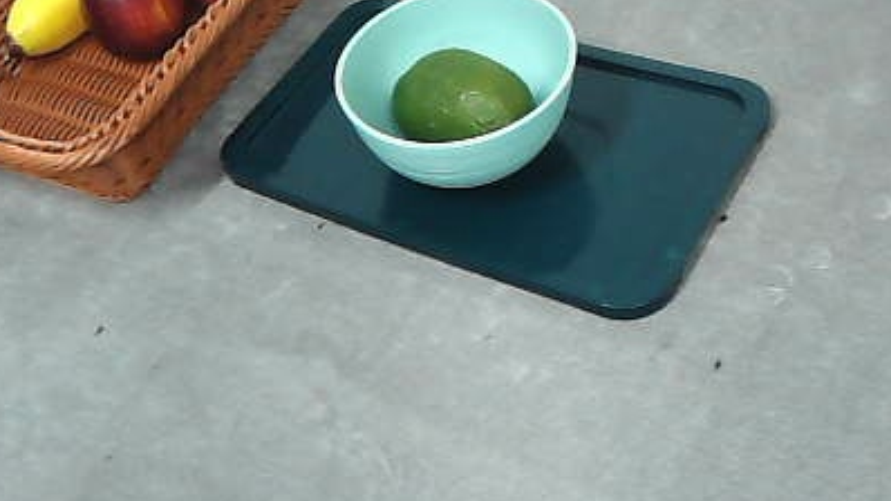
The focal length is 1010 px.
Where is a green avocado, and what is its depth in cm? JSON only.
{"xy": [457, 92], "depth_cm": 49.0}
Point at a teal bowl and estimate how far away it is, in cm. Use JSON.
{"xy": [502, 23], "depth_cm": 52.0}
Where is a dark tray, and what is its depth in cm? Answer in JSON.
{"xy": [601, 224], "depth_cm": 48.9}
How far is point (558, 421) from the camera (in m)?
0.432
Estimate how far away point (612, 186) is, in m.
0.504
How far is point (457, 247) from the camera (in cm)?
49.7
